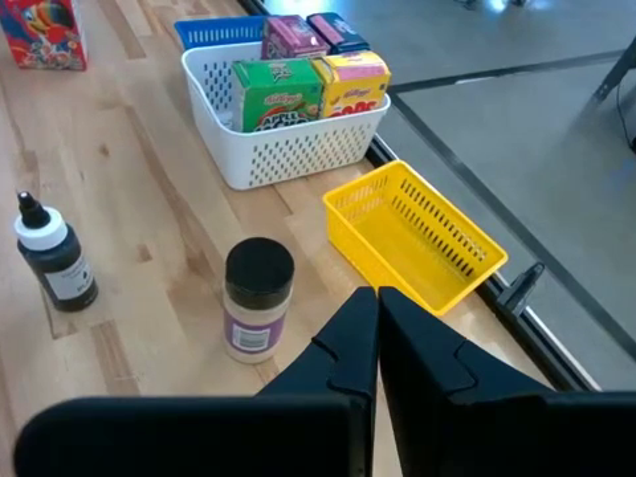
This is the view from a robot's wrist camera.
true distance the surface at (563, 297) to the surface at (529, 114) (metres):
1.15
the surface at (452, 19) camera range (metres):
2.78
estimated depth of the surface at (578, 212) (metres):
1.80
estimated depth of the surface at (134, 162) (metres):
0.46
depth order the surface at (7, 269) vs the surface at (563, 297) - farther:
surface at (563, 297)
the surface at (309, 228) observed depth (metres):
0.45
